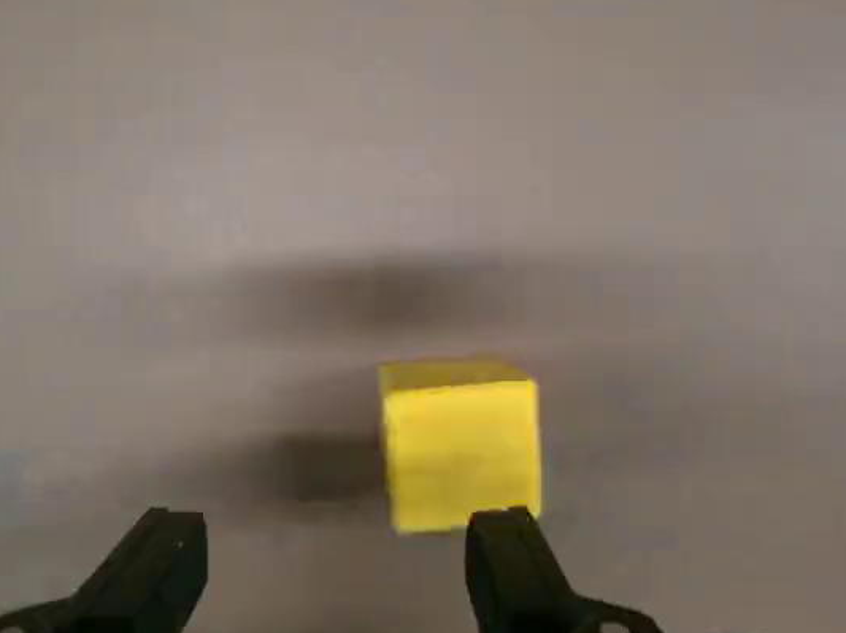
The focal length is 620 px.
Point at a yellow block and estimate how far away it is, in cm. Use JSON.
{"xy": [461, 418], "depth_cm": 19.9}
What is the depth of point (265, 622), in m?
0.257
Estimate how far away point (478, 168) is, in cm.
23.9
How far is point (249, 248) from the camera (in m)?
0.239
